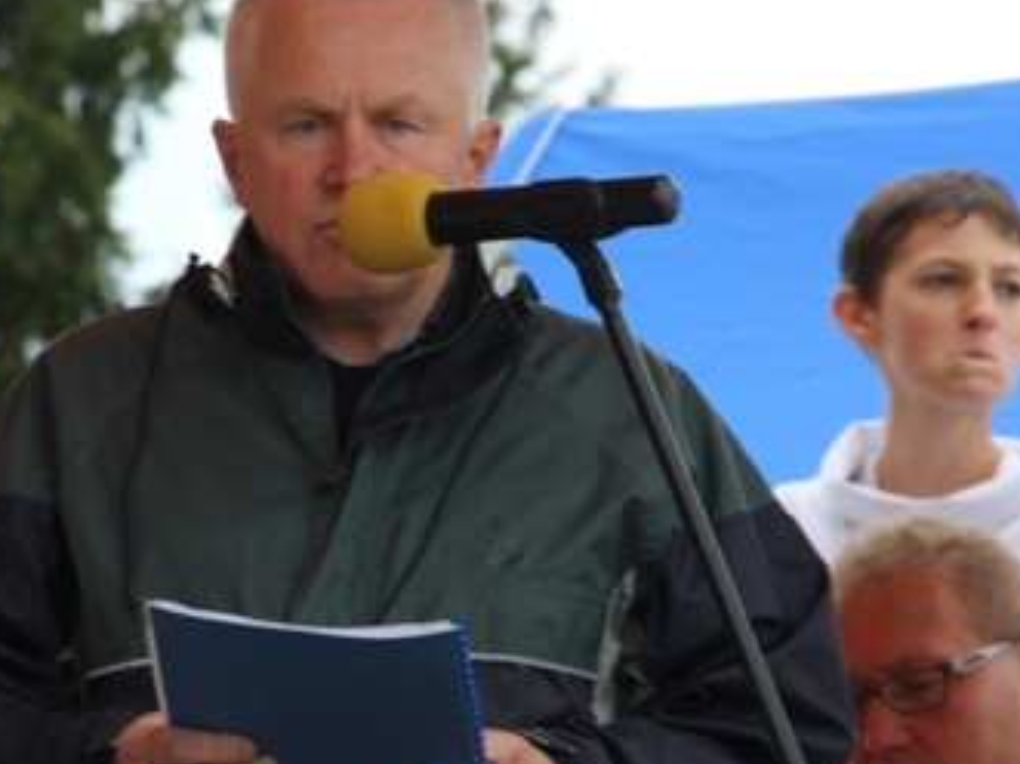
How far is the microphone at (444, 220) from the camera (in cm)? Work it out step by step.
Opposite edges: (336, 218), (676, 218)
True size across the view ≈ 28.1 cm
Size in the image = 676 − 336 = 340 px
Focal length ≈ 6890 px
Distance from the camera = focal length × true size ÷ size in the image = 6890 × 28.1 ÷ 340 = 569.4 cm
